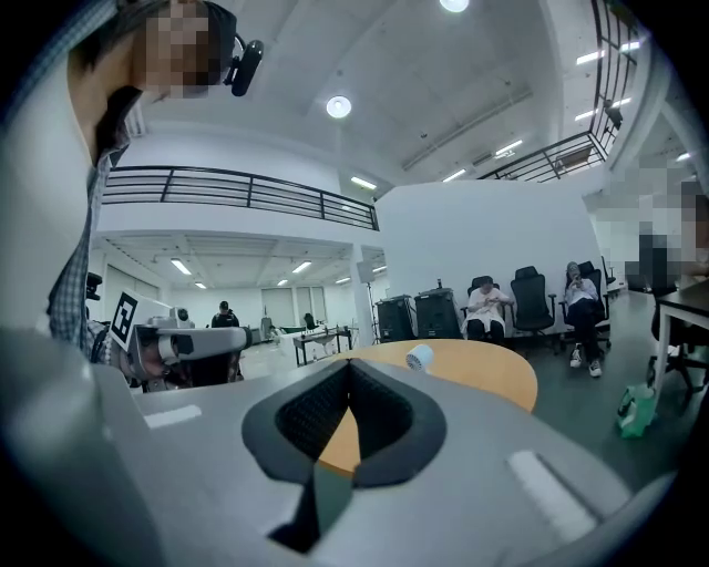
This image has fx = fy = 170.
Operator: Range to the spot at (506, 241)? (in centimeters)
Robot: ~187.6 cm.
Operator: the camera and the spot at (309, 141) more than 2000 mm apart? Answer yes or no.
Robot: Yes.
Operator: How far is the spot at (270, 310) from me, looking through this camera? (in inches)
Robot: ~226.2 in.
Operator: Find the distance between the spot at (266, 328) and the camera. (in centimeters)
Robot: ~560.7 cm.
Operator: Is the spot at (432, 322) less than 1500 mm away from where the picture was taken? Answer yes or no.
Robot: No.
